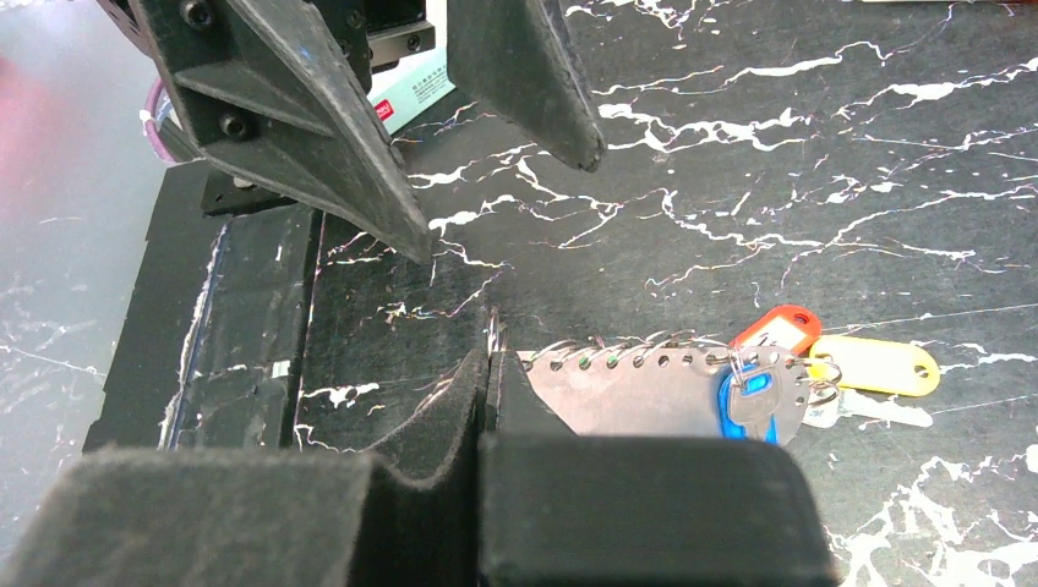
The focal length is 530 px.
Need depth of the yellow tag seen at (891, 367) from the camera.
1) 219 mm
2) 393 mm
1
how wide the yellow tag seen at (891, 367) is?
22 mm
